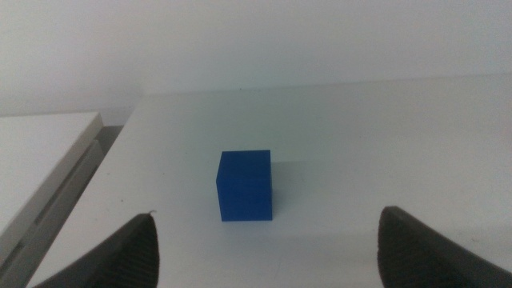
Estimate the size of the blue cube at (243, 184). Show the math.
Real span ≈ 6.7 cm
Edges: (243, 151), (244, 220)
Apparent span = sqrt((244 - 243)^2 + (220 - 151)^2) = 69 px
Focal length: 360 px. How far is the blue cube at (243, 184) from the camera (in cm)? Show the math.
Depth = focal length * real span / apparent span = 360 * 6.7 / 69 = 35.0 cm
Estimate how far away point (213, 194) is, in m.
0.391
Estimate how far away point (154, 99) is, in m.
0.621
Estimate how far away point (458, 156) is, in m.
0.422
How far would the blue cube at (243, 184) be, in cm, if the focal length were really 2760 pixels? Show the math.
Depth = focal length * real span / apparent span = 2760 * 6.7 / 69 = 268.0 cm
